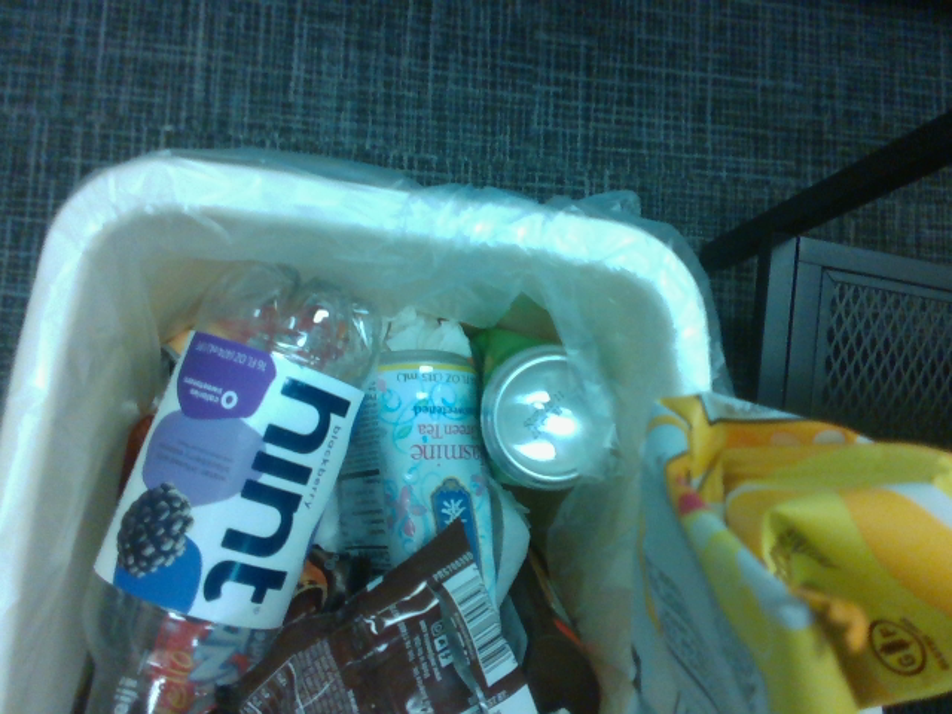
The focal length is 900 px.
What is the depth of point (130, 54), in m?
0.699
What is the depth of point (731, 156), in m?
0.823
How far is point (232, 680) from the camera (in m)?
0.339
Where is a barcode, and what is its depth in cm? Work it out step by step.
Location: (467, 591)
Edges: (458, 573), (504, 676)
Apparent span = √((504 - 458)² + (676 - 573)²) = 113 px
True span ≈ 4.4 cm
Distance from the camera = focal length · true span / apparent span = 900 · 4.4 / 113 = 35.0 cm
